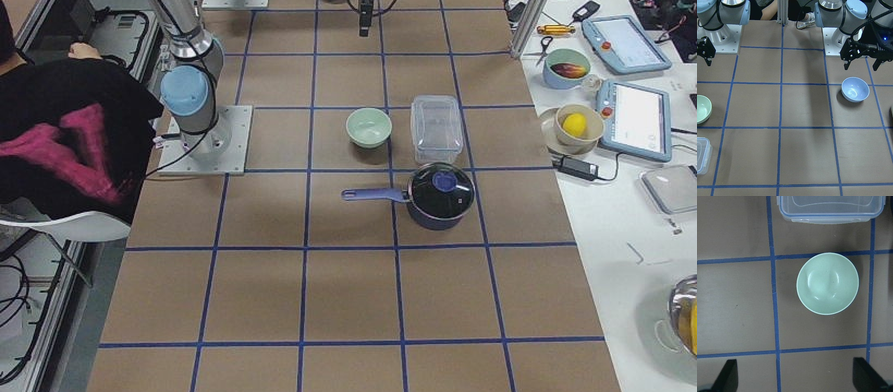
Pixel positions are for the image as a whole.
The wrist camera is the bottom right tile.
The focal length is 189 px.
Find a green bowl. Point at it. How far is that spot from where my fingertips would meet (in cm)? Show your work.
Where the fingertips would meet: at (794, 363), depth ≈ 16.0 cm
Green bowl: at (827, 283), depth ≈ 46.0 cm
Forward = object depth − fingertip depth = 46.0 − 16.0 = 30.0 cm
Right of the fingertips ≈ 10.1 cm
Down from the fingertips ≈ -8.3 cm
Straight-line distance = √(forward² + right² + down²) = √(30.0² + 10.1² + (-8.3)²) = 32.7 cm
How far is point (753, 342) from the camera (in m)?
0.485
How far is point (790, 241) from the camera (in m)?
0.442
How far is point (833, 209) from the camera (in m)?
0.362
